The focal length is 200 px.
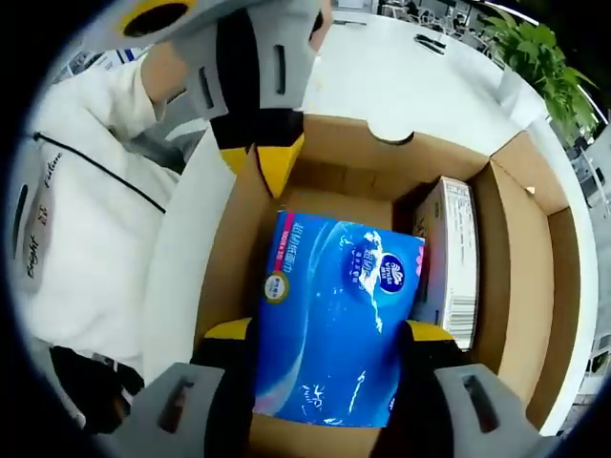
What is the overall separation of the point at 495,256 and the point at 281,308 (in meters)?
0.13

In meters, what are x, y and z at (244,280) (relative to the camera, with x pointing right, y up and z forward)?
(-0.050, -0.031, 0.120)

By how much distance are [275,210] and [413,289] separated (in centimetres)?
11.6

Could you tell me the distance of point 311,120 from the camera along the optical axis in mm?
108

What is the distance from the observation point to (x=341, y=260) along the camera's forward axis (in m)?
0.11

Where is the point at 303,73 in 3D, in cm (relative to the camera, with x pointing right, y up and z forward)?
(-0.9, 7.1, 6.9)

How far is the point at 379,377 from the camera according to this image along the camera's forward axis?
0.288 ft

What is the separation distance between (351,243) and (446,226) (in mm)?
64

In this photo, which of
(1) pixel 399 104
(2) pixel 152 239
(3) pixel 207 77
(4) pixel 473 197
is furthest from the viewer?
(1) pixel 399 104

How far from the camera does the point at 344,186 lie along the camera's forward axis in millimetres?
173

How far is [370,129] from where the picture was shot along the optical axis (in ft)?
0.37

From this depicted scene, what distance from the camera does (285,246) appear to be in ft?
0.37

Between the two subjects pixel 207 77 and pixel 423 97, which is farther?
pixel 423 97

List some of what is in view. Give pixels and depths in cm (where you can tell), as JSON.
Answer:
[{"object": "box", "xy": [516, 276]}, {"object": "soft pack", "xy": [335, 320], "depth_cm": 9.8}]

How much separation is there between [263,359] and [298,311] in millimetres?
36

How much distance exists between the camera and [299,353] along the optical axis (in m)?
0.09

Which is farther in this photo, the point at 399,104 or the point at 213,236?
the point at 399,104

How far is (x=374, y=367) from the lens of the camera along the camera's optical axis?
3.53 inches
